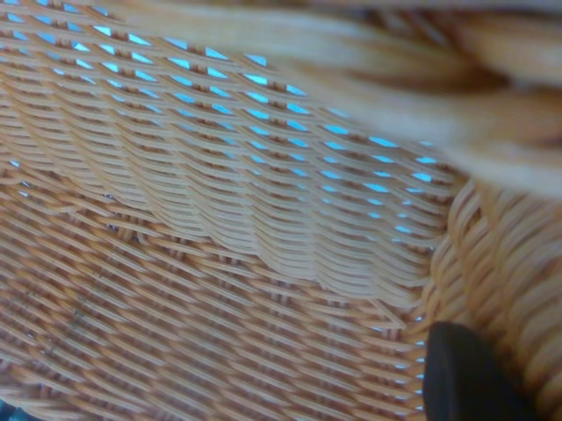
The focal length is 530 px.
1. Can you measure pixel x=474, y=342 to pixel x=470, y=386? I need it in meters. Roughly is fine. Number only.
0.02
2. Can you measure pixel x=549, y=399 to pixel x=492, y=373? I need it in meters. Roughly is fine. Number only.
0.01
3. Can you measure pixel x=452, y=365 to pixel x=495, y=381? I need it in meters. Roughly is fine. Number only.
0.01
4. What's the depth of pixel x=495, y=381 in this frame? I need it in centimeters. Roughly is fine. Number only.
10
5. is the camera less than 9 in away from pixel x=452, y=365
Yes
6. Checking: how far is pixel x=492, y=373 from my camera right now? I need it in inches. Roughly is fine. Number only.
4
